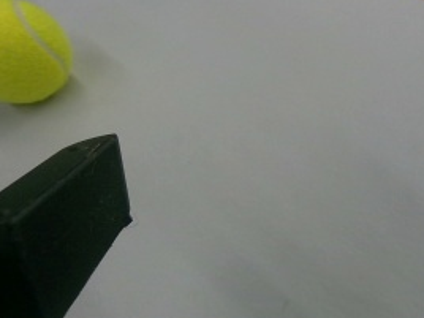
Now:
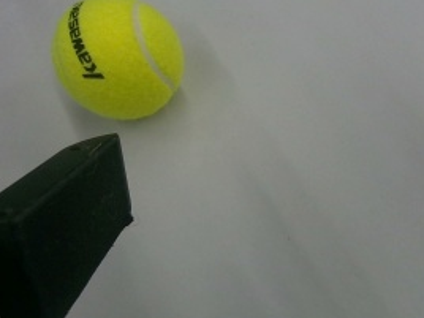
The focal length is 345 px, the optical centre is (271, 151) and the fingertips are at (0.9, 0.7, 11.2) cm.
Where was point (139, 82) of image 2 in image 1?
[27, 54]
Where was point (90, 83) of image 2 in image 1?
out of view
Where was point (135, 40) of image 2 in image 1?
[17, 19]
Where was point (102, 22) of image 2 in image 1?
out of view
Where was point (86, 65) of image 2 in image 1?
out of view
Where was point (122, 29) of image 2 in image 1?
[4, 11]
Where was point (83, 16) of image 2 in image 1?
out of view
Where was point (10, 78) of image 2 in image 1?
out of view
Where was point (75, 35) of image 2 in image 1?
out of view
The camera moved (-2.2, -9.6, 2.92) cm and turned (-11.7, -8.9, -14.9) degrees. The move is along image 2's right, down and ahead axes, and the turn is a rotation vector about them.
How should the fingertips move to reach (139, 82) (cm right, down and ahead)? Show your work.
In image 1: (27, 54)
Lens distortion: small
With the camera's turn undone = (27, 54) rotated by (11.7, 8.9, 14.9) degrees = (122, -70)
Shift in y = -70 - 82 = -152 px
Pixels from centre = -70 - 151 = -221 px
Depth = (focal length * move down - pixels from centre * move ahead) / shift = (345 * (-9.6) - (-221) * 2.92) / (-152) = (-3312 - (-645.32)) / (-152) = -2666.68 / (-152) = 17.5 cm
Right of the camera = (x - centre x) * depth / focal length = (139 - 271) * 17.5 / 345 = -6.7 cm
Down from the camera = (y - centre y) * depth / focal length = (82 - 151) * 17.5 / 345 = -3.5 cm
From the fingertips = (right, down, depth) - fingertips = (-6.7, -3.5, 17.5) - (0.9, 0.7, 11.2) = (-7.6, -4.2, 6.3) cm
Between the fingers? no
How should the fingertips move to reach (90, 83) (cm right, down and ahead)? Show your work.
In image 1: out of view, so can't triangulate
Depth by eye ~ 16.7 cm
Right of the camera = (x - centre x) * depth / focal length = (90 - 271) * 16.7 / 345 = -8.8 cm
Down from the camera = (y - centre y) * depth / focal length = (83 - 151) * 16.7 / 345 = -3.3 cm
From the fingertips = (right, down, depth) - fingertips = (-8.8, -3.3, 16.7) - (0.9, 0.7, 11.2) = (-9.7, -4.0, 5.5) cm
Between the fingers? no
